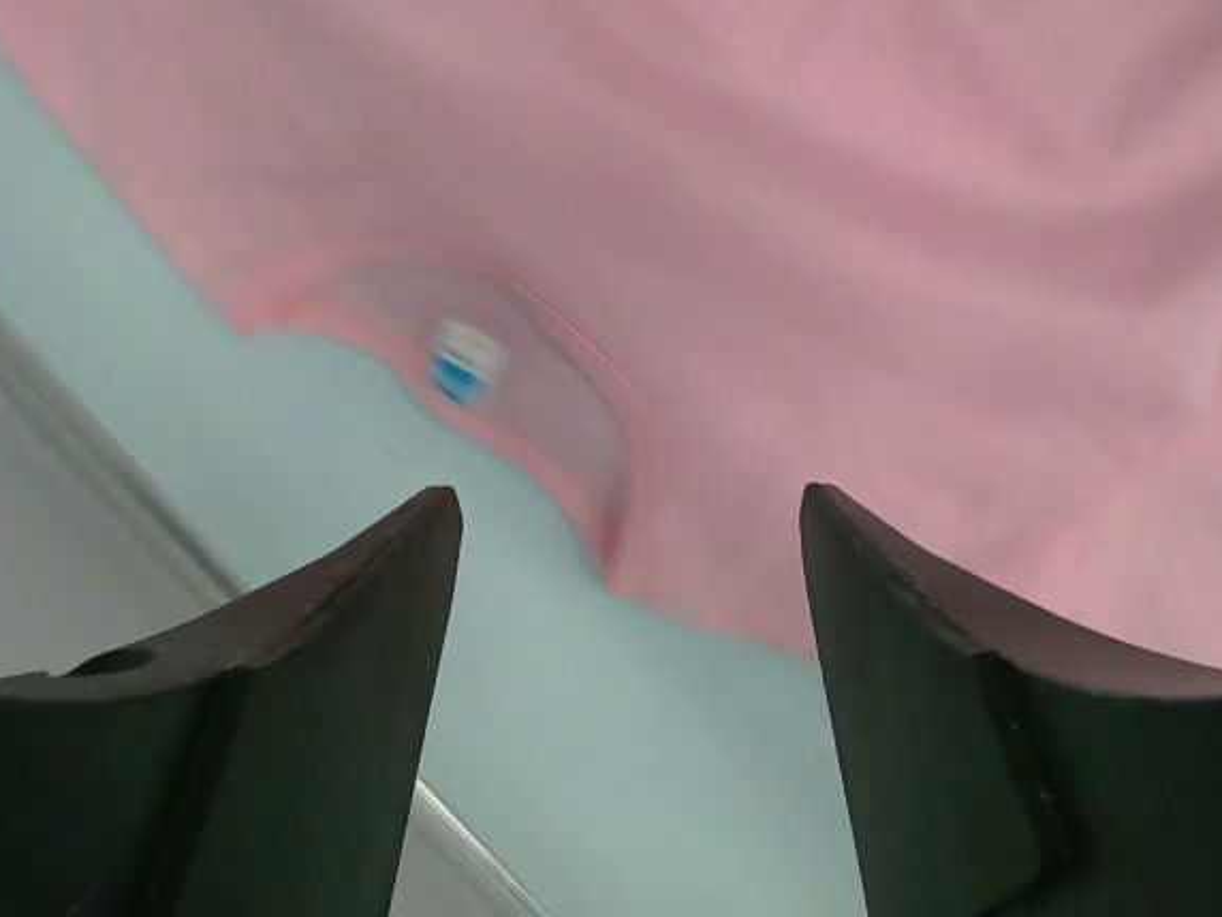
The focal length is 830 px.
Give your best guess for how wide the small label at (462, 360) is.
roughly 2.7 centimetres
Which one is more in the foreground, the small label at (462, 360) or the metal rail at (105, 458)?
the small label
